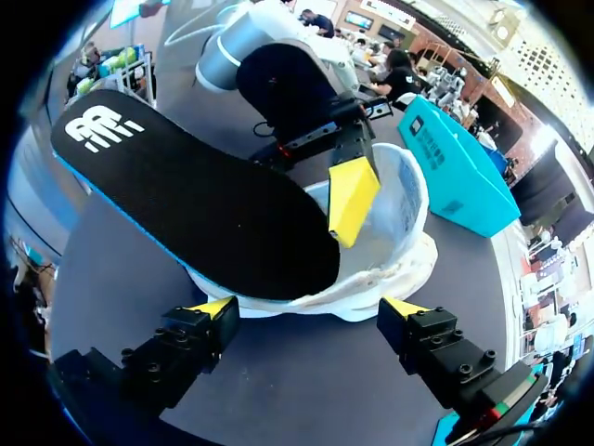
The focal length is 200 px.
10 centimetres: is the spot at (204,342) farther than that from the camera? No.
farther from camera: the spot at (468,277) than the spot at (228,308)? Yes.
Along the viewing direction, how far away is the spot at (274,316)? About 18.9 centimetres.
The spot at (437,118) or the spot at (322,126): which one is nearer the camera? The spot at (322,126).
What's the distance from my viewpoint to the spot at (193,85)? About 38.7 centimetres.
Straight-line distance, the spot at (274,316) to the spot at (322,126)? About 18.3 centimetres.
